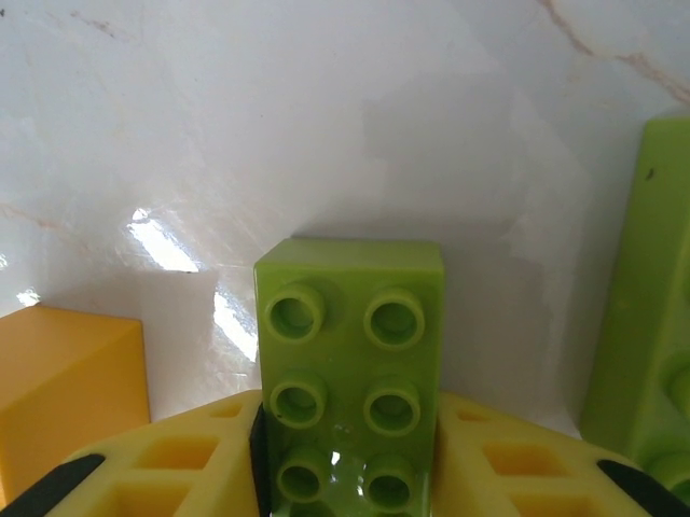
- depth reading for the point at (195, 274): 9.5cm
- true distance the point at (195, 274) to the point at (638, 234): 8.6cm
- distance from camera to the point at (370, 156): 8.1cm
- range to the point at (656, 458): 7.0cm
